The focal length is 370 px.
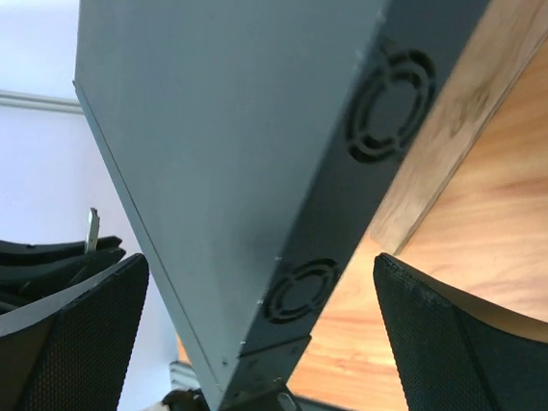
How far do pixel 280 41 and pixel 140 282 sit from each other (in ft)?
0.325

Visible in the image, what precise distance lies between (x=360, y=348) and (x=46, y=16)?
801 millimetres

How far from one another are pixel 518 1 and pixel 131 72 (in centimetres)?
34.0

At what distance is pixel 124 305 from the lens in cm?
12.1

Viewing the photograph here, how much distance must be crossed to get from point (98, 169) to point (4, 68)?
315mm

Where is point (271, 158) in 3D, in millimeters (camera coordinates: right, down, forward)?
(-1, -17, 133)

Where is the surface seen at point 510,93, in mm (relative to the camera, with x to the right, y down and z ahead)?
(223, -105, 353)

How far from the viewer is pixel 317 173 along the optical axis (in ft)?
0.381

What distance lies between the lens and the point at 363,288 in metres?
0.499

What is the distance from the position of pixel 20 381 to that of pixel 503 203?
15.74 inches

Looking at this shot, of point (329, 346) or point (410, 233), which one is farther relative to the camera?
point (329, 346)

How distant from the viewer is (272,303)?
0.146m

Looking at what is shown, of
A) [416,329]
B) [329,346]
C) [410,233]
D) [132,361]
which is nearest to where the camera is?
[416,329]

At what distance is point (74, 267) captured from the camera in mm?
347

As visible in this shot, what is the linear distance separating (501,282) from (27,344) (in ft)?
1.318

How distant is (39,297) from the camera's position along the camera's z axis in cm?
33.5

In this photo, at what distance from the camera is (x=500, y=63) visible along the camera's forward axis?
0.350 m

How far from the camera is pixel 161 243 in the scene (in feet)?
0.747

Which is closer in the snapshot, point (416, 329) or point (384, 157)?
point (416, 329)

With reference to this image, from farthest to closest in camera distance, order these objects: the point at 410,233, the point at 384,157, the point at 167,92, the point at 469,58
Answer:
the point at 410,233
the point at 469,58
the point at 167,92
the point at 384,157

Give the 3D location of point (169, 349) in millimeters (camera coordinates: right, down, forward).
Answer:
(-294, 405, 1032)

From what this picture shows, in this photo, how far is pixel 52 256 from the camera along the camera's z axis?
1.151 feet

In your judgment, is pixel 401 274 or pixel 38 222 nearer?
pixel 401 274
